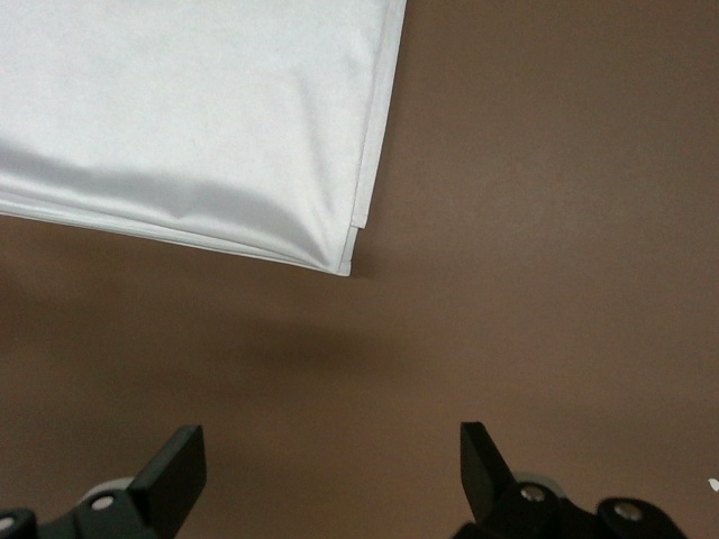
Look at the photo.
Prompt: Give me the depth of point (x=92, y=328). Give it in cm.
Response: 36.8 centimetres

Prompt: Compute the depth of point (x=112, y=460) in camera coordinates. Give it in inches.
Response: 14.9 inches

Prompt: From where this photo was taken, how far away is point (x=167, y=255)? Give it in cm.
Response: 35.4 centimetres

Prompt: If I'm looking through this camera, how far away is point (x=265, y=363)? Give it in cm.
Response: 35.4 centimetres

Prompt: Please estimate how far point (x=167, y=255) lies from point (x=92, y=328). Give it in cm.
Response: 9.5 centimetres

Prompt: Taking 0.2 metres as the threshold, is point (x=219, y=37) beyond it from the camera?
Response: Yes

